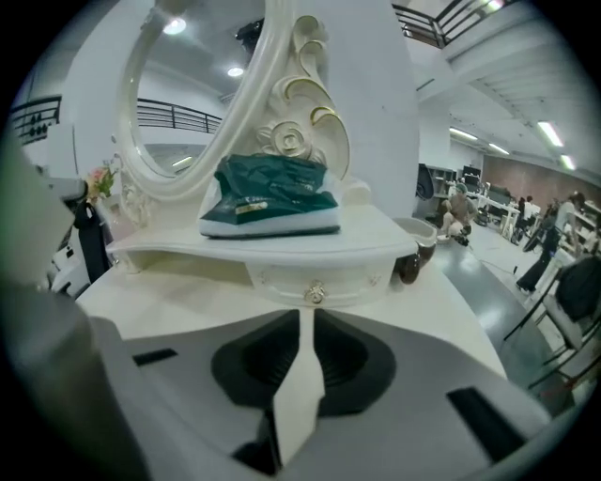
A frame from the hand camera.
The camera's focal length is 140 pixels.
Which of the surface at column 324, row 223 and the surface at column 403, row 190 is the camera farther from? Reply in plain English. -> The surface at column 403, row 190 is the more distant one.
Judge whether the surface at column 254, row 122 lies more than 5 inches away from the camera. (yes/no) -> yes
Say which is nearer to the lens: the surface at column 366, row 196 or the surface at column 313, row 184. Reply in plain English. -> Going with the surface at column 313, row 184.
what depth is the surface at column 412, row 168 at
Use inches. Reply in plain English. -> 8.4 inches, roughly.
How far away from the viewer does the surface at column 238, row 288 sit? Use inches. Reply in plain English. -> The camera is 8.1 inches from the surface at column 238, row 288.
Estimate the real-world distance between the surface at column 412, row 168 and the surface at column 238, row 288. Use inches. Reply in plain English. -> My estimate is 14.8 inches.
